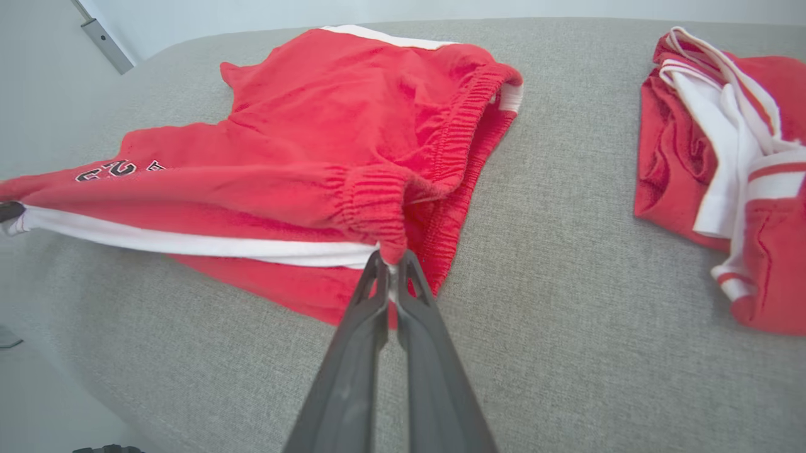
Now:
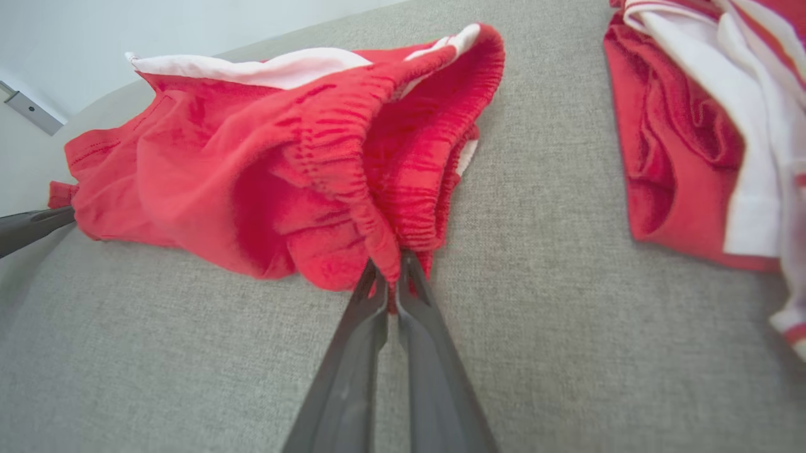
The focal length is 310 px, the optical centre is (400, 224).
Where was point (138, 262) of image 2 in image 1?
hidden
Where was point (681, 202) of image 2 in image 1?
[669, 194]
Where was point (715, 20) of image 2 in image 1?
[721, 86]
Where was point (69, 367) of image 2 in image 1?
hidden
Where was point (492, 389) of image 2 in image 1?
[524, 291]
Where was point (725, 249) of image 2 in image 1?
[694, 228]
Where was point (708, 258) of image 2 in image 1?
[680, 235]
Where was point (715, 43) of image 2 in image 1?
[717, 102]
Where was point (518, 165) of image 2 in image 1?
[564, 159]
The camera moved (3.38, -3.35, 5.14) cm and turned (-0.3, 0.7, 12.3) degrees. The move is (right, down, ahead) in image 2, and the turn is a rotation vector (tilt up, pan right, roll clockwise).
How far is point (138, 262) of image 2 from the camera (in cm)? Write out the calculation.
In image 1: hidden, so can't triangulate
Estimated depth ~ 17.1 cm
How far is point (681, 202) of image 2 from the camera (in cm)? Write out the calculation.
In image 1: (669, 194)
Lens distortion: too large to triangulate
Estimated depth ~ 8.7 cm
